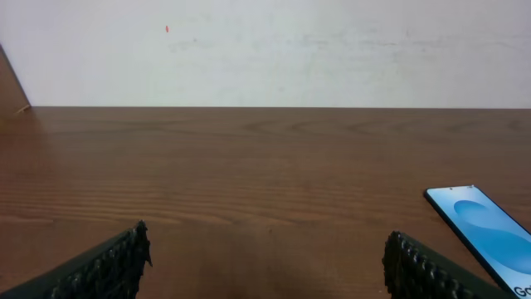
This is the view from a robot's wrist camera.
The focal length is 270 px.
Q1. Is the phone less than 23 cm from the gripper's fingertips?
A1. nope

